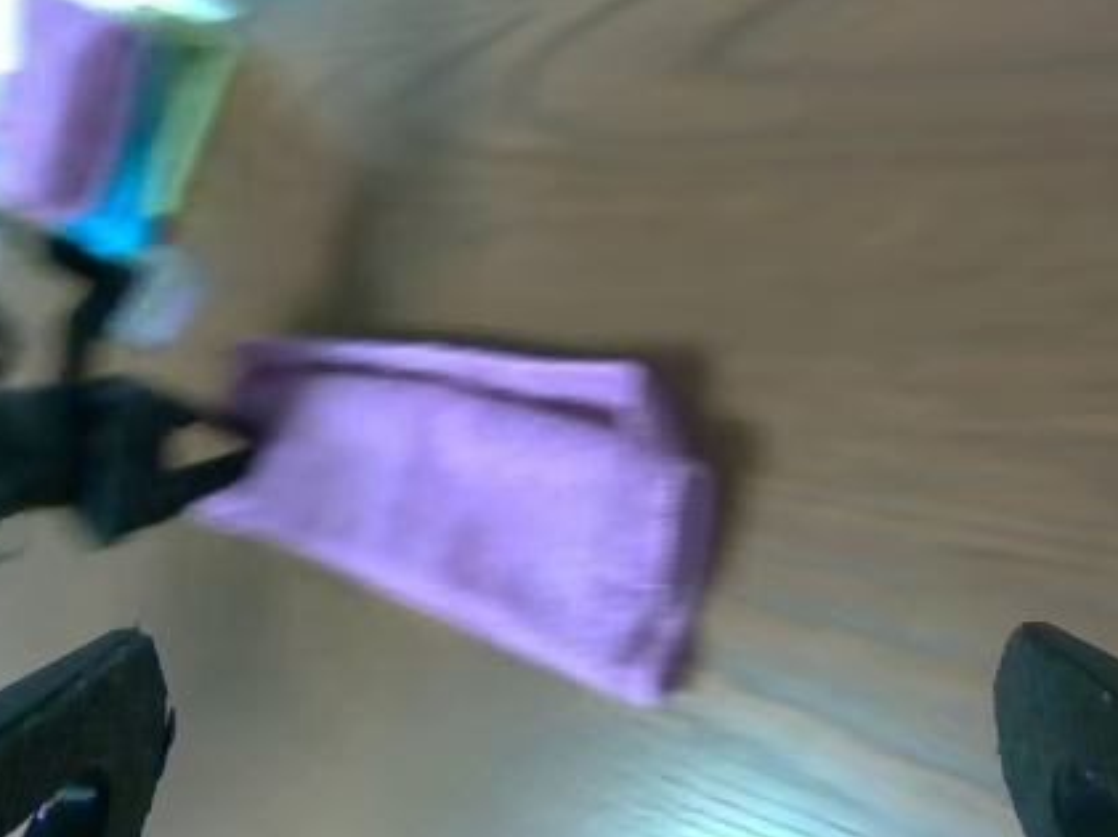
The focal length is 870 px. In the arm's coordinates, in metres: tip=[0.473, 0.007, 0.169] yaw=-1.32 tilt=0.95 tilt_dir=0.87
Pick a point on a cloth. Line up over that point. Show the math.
Cloth: at (479, 476)
Where the gripper would land: (990, 665)
Error right in the image ≈ -0.182 m
Error up in the image ≈ 0.068 m
Image right, in the arm's axes = (cos(yaw), sin(yaw)) = (cos(-1.32), sin(-1.32)) = (0.248, -0.969)
Image up, in the arm's axes = (-sin(yaw), cos(yaw)) = (0.969, 0.248)
Move = error right * image right + error up * image up = -0.182 * (0.248, -0.969) + 0.068 * (0.969, 0.248) = (0.021, 0.193) m
Goal = tip + move = (0.473, 0.007) + (0.021, 0.193) = (0.494, 0.200) m
Distance to move = sqrt(0.021^2 + 0.193^2) = 0.194 m
Lined up already (within 0.02 m)? 0.194 >= 0.02, so no
